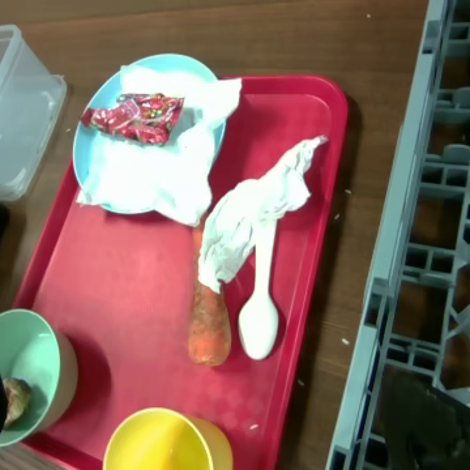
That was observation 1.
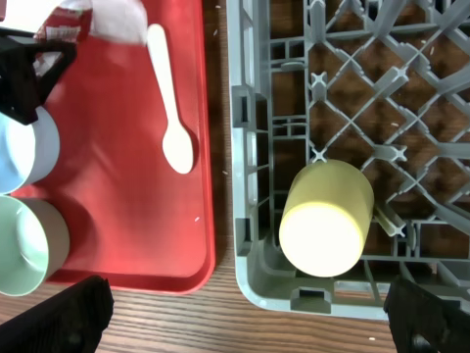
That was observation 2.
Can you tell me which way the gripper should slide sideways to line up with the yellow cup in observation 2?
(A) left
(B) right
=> B
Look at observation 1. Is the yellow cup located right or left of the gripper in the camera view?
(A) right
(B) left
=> B
